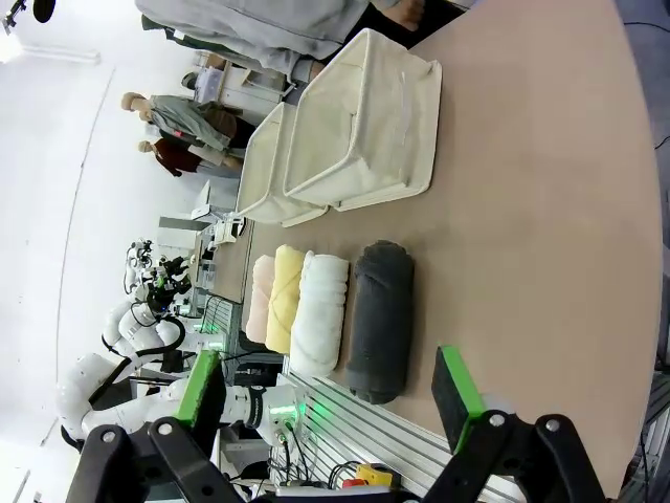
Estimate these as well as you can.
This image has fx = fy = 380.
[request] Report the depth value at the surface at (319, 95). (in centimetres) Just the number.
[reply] 69.6
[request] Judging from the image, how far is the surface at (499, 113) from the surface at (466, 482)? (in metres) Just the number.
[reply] 0.439
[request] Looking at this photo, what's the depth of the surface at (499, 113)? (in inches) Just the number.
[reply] 16.1
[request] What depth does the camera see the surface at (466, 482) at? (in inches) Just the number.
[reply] 2.9
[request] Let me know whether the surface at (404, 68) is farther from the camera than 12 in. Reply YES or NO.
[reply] YES
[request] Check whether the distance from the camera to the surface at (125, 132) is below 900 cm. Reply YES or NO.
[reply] YES
